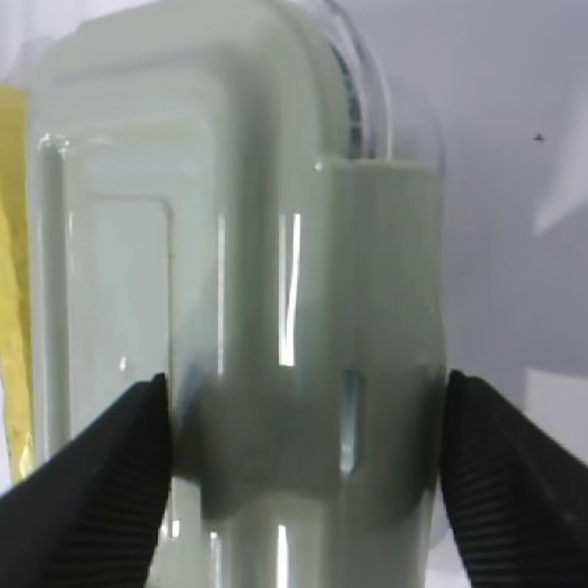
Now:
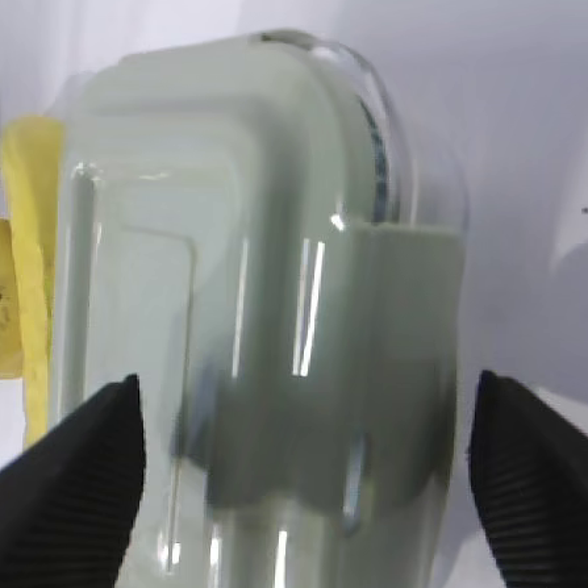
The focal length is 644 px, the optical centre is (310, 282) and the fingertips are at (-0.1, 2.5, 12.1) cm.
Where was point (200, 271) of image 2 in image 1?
[177, 230]
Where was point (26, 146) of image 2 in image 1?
out of view
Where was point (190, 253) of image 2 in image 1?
[165, 213]
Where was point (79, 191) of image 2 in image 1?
[47, 164]
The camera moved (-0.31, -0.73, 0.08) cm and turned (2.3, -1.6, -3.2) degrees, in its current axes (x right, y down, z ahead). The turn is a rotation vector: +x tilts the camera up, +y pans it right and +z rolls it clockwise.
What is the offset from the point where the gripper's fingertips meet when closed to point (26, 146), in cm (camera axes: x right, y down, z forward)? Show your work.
Match in image 1: out of view, so can't triangulate
Depth by eye ≈ 24.1 cm
Right of the camera ≈ -10.5 cm
Down from the camera ≈ -5.0 cm
From the fingertips = (right, down, depth) − fingertips = (-10.5, -5.0, 24.1) − (-0.1, 2.5, 12.1) = (-10.4, -7.5, 12.0) cm
Would closing now pinch that exact spot? no
